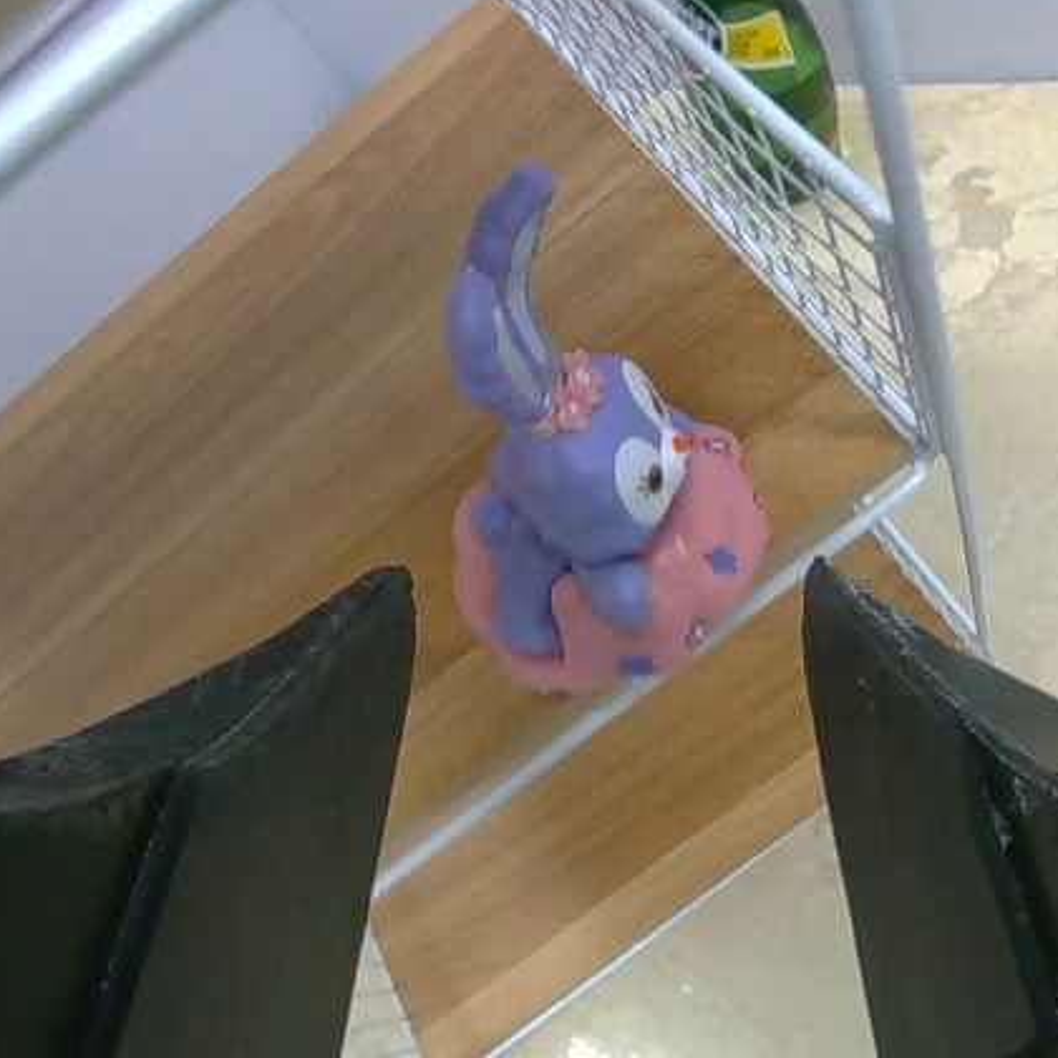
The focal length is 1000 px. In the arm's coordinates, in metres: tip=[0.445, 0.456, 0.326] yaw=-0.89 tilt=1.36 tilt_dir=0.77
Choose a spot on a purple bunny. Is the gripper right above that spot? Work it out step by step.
Purple bunny: pixel (588, 467)
Where the gripper would land: (602, 587)
Gap right in the picture ≈ 0.001 m
Gap up in the picture ≈ 0.016 m
Picture right, in the arm's axes = (cos(yaw), sin(yaw)) = (cos(-0.89), sin(-0.89)) = (0.629, -0.777)
Picture up, in the arm's axes = (-sin(yaw), cos(yaw)) = (0.777, 0.629)
Move = gap right · picture right + gap up · picture up = 0.001 · (0.629, -0.777) + 0.016 · (0.777, 0.629) = (0.013, 0.009) m
Goal = tip + move = (0.445, 0.456) + (0.013, 0.009) = (0.458, 0.465) m
Distance to move = √(0.013² + 0.009²) = 0.016 m
Lined up (within 0.02 m)? 0.016 < 0.02, so yes
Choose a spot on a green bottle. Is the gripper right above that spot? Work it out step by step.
Green bottle: pixel (739, 6)
Where the gripper would land: (602, 587)
Gap right in the picture ≈ -0.004 m
Gap up in the picture ≈ 0.312 m
Picture right, in the arm's axes = (cos(yaw), sin(yaw)) = (cos(-0.89), sin(-0.89)) = (0.629, -0.777)
Picture up, in the arm's axes = (-sin(yaw), cos(yaw)) = (0.777, 0.629)
Move = gap right · picture right + gap up · picture up = -0.004 · (0.629, -0.777) + 0.312 · (0.777, 0.629) = (0.240, 0.199) m
Goal = tip + move = (0.445, 0.456) + (0.240, 0.199) = (0.685, 0.655) m
Distance to move = √(0.240² + 0.199²) = 0.312 m
Lined up (within 0.02 m)? 0.312 ≥ 0.02, so no
